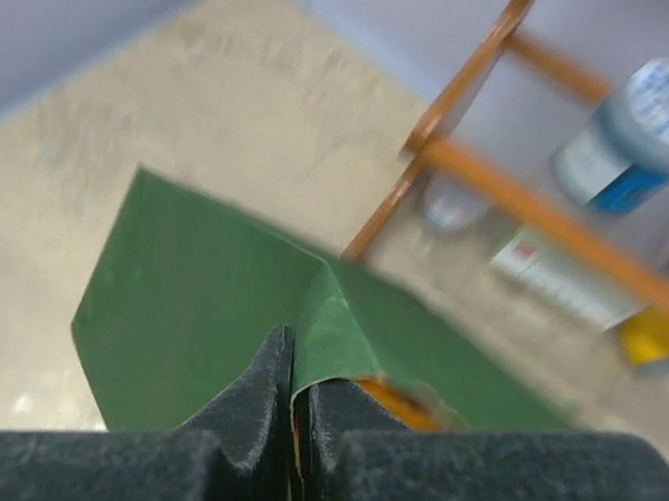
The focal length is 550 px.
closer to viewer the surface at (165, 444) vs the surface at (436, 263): The surface at (165, 444)
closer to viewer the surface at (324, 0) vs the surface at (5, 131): The surface at (5, 131)
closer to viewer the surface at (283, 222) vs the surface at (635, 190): The surface at (635, 190)
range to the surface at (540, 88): 41 cm
